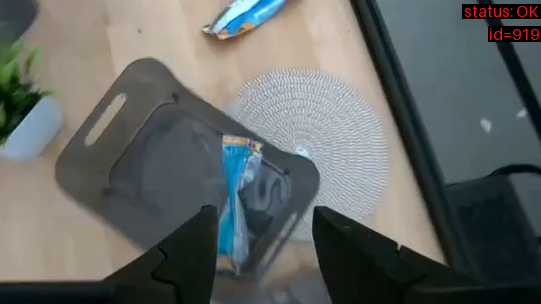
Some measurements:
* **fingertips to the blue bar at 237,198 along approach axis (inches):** 6.9
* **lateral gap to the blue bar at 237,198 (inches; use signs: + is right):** -0.4
